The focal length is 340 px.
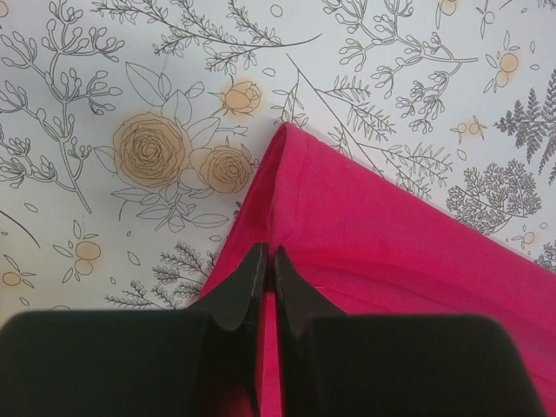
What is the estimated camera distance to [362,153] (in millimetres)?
203

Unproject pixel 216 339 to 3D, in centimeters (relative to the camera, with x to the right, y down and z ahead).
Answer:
(-0.7, 1.5, 4.1)

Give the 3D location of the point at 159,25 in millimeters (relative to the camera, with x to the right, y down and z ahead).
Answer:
(-56, -93, 168)

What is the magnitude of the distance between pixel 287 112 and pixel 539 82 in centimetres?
16.6

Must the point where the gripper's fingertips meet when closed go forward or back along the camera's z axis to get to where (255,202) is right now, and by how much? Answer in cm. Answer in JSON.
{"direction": "forward", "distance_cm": 4.6}

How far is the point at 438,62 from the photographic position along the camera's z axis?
0.20 metres

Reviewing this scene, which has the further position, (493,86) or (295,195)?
(493,86)

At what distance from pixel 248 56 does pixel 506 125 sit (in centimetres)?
17.0

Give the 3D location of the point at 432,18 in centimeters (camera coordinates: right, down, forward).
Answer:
(9.2, -11.0, 19.2)

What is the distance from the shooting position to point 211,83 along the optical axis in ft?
0.59

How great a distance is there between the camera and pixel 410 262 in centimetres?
21.2

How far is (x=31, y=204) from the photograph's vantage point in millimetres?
176

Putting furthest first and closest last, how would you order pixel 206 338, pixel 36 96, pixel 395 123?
pixel 395 123
pixel 36 96
pixel 206 338

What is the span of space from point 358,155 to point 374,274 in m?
0.07

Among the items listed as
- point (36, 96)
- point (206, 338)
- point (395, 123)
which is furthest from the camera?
point (395, 123)

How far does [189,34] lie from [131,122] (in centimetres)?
5.4

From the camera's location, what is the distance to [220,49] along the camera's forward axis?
176 mm

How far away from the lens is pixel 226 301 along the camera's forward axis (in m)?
0.09

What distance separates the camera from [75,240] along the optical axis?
184 mm

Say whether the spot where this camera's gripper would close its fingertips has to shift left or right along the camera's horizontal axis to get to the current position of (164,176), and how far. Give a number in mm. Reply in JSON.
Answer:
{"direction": "left", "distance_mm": 57}

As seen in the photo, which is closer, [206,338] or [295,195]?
[206,338]

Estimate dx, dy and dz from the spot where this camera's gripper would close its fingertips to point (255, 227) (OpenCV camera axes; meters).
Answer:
(-0.008, -0.009, 0.049)

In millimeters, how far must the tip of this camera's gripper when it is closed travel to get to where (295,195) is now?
48

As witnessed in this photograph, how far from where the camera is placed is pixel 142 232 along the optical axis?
0.623 feet

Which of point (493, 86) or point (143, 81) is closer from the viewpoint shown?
point (143, 81)

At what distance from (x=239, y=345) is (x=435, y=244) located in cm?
20.3

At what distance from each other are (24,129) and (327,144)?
0.518ft
